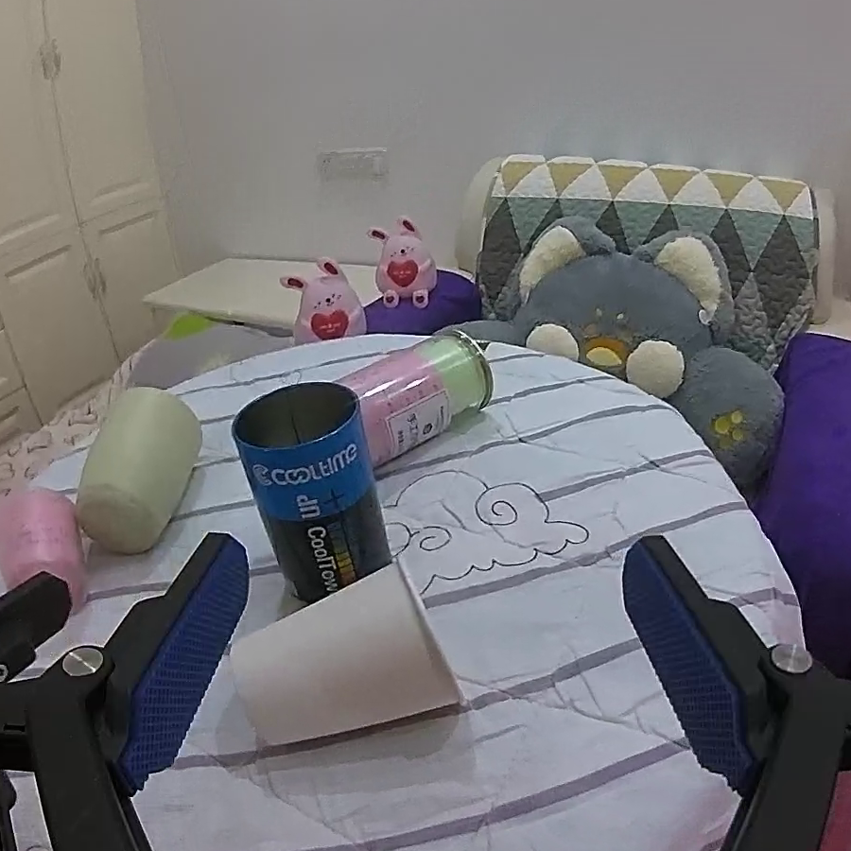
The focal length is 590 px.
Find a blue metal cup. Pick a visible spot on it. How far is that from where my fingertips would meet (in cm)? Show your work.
Where the fingertips would meet: pixel (437, 551), depth ≈ 12.9 cm
Blue metal cup: pixel (317, 492), depth ≈ 26.3 cm
Ahead = object depth - fingertip depth = 26.3 - 12.9 = 13.4 cm
Right of the fingertips ≈ -5.4 cm
Down from the fingertips ≈ 1.0 cm
Distance = √(ahead² + right² + down²) = √(13.4² + (-5.4)² + 1.0²) = 14.5 cm
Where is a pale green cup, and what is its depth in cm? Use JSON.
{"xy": [137, 468], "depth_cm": 33.7}
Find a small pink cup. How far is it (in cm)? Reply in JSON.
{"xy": [38, 544], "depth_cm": 27.6}
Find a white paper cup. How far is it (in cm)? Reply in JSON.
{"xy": [350, 657], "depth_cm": 20.5}
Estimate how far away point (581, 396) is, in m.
0.459
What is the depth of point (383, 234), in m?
1.050
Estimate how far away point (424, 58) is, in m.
1.204
